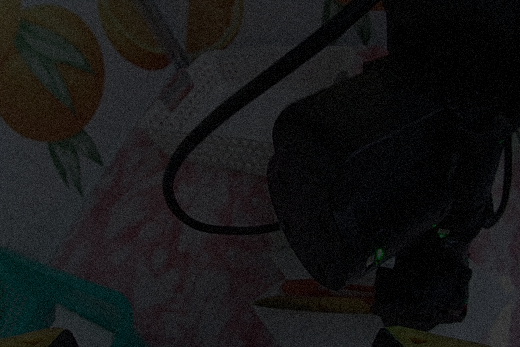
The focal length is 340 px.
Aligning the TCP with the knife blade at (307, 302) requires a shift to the right.
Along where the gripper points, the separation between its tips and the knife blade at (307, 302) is 164 mm.
